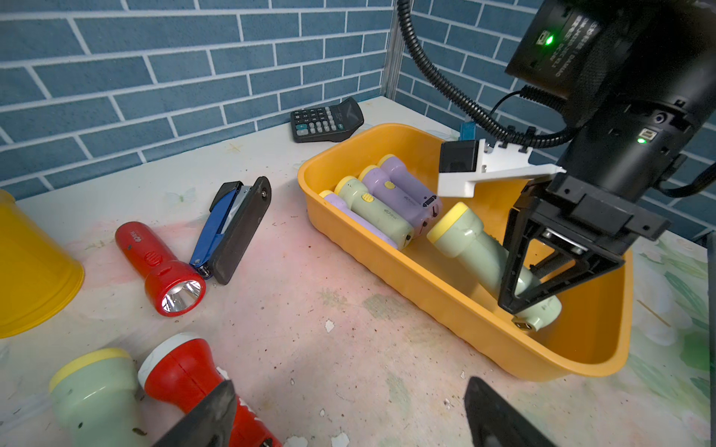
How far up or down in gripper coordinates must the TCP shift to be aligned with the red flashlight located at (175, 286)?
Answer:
Move the gripper 53 mm down.
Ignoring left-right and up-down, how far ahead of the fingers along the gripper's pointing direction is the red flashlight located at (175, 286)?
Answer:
That'd be 127 mm.
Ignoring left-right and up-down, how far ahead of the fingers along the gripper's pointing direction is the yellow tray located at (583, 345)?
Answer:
That'd be 102 mm.
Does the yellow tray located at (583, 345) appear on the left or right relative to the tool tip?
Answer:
That's right.
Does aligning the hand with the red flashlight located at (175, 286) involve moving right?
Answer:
no
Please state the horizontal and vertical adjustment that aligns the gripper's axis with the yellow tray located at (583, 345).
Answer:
Go 215 mm right and 98 mm down.
